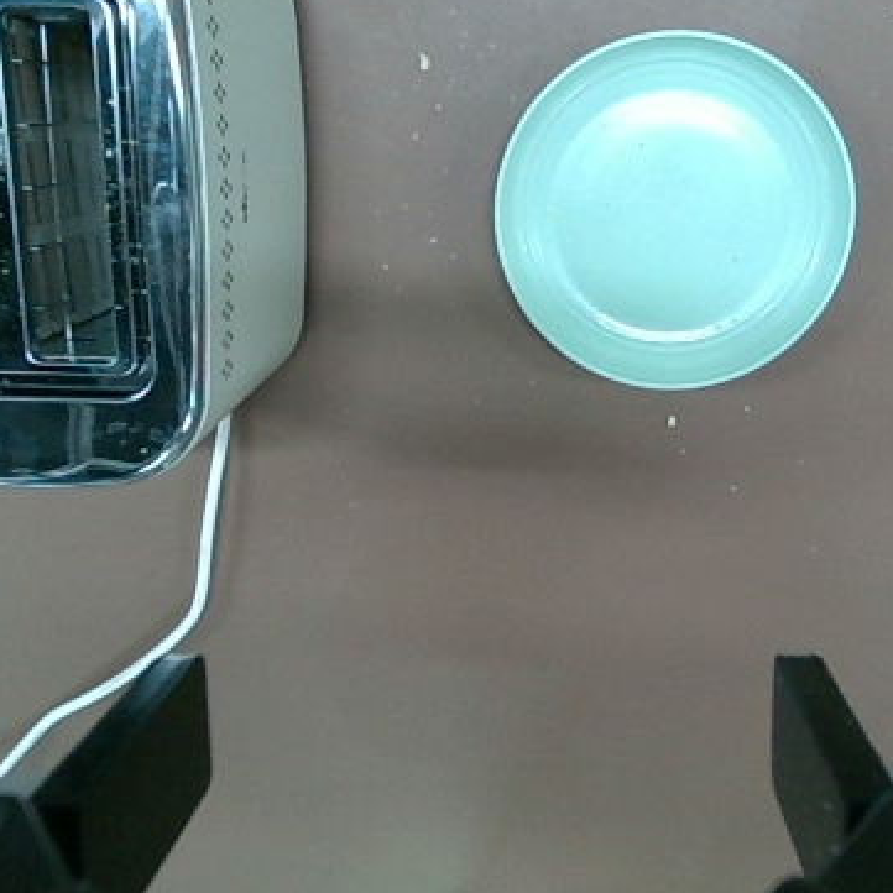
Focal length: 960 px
gripper move toward the toaster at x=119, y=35 ... Left: 0.154 metres / up: 0.149 metres / forward: 0.207 metres.
fingertip-to-plate at x=676, y=179 distance ... 0.411 metres.
